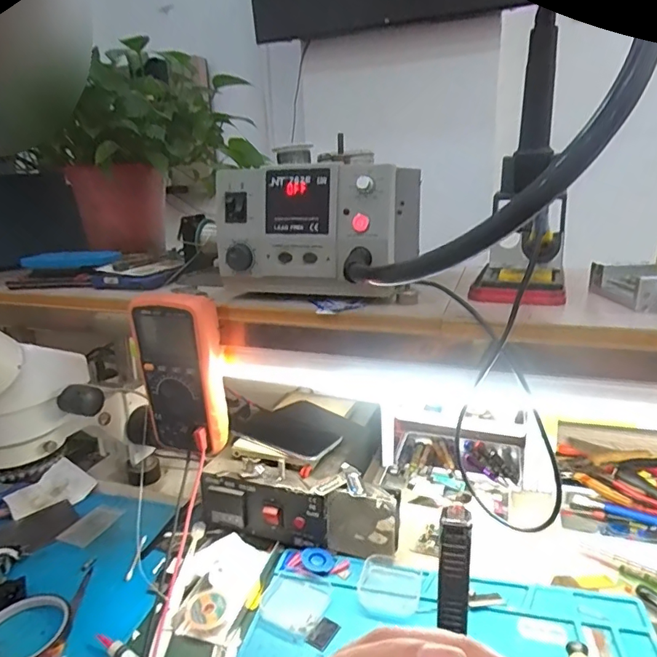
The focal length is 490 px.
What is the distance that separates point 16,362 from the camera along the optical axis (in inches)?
17.93

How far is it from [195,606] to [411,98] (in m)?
1.33

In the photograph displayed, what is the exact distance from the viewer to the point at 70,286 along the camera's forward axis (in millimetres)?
663

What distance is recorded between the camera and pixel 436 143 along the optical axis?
4.669 feet

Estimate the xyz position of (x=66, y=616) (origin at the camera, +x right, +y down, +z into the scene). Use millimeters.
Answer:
(-264, 290, 492)

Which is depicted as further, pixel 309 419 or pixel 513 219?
pixel 309 419

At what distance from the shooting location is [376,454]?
763 millimetres

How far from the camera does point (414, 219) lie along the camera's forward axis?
684mm

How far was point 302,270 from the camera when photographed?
20.15 inches

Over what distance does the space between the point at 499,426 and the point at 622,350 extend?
28.5cm

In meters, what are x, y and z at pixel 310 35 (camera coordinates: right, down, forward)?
(-0.046, -0.762, 1.273)

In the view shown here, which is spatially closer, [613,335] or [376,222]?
[613,335]

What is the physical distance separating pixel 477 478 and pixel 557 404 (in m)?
0.15

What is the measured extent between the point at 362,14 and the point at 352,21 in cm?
3.2

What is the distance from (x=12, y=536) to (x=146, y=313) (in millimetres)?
376

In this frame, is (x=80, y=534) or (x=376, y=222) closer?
(x=376, y=222)

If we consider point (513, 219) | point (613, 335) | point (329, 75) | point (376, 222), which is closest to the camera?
point (513, 219)

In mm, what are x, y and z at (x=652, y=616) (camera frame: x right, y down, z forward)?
(317, 282, 478)

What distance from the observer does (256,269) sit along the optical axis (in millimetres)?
521

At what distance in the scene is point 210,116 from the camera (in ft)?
2.60

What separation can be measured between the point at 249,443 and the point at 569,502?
43.5 centimetres

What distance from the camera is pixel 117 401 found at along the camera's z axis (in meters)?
0.61

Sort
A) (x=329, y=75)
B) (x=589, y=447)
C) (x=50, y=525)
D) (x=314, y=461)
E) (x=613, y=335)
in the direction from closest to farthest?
(x=613, y=335) → (x=314, y=461) → (x=50, y=525) → (x=589, y=447) → (x=329, y=75)
